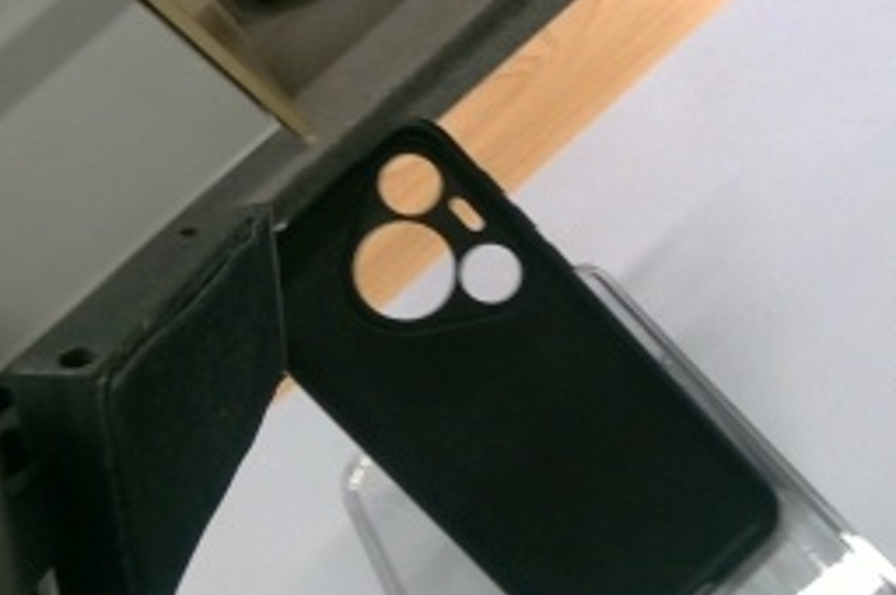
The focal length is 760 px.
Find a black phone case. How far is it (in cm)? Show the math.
Position in the image: (509, 400)
Opposite edges: (410, 494), (606, 309)
Span in pixels = √((606 − 410)² + (494 − 309)²) = 270 px
Physical span ≈ 7.8 cm
Depth = focal length × physical span ÷ span in pixels = 760 × 7.8 ÷ 270 = 22.0 cm
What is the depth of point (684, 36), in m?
0.381
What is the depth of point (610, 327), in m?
0.223
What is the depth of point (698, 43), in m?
0.350
